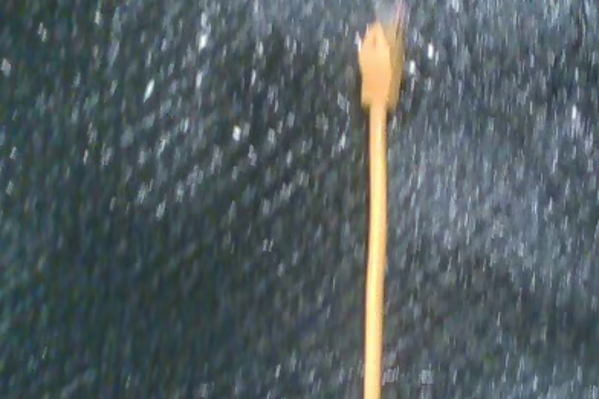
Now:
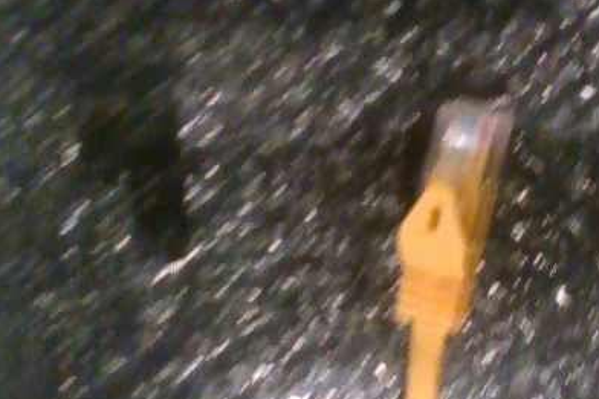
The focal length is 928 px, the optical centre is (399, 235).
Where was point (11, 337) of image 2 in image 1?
[171, 171]
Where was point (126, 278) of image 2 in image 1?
[232, 133]
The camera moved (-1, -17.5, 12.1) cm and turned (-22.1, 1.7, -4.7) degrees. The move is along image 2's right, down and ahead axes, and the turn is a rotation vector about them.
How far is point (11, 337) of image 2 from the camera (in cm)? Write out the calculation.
Match in image 1: (171, 171)
Lens distortion: small
Without the rotation = (171, 171) rotated by (22.1, -1.7, 4.7) degrees = (136, -244)
Disparity in y = -244 - 337 = -581 px
Pixels from centre = -244 - 235 = -479 px
Depth = (focal length * move down - pixels from centre * move ahead) / disparity = (928 * (-17.5) - (-479) * 12.1) / (-581) = (-16240 - (-5795.9)) / (-581) = -10444.1 / (-581) = 18.0 cm
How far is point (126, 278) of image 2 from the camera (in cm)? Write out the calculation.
Match in image 1: (232, 133)
Lens distortion: small
Without the rotation = (232, 133) rotated by (22.1, -1.7, 4.7) degrees = (205, -285)
Disparity in y = -285 - 278 = -563 px
Pixels from centre = -285 - 235 = -520 px
Depth = (focal length * move down - pixels from centre * move ahead) / disparity = (928 * (-17.5) - (-520) * 12.1) / (-563) = (-16240 - (-6292)) / (-563) = -9948 / (-563) = 17.7 cm
